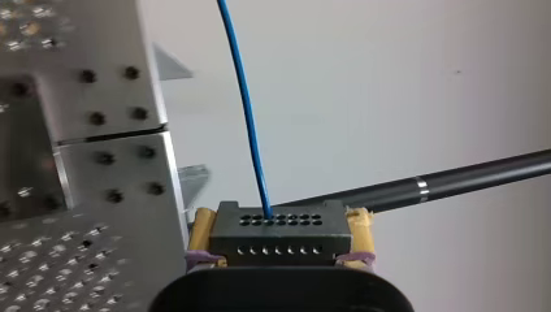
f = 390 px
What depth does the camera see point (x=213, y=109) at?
0.335 m
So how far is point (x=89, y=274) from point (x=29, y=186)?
0.080 m
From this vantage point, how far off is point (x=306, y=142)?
0.371 m
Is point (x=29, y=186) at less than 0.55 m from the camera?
yes
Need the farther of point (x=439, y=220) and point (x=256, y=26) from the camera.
point (x=439, y=220)
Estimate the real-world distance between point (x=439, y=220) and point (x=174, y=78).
0.322 m
